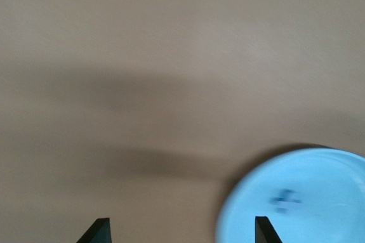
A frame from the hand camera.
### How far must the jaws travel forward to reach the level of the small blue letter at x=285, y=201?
around 105 mm

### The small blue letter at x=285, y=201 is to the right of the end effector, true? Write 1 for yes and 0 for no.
1

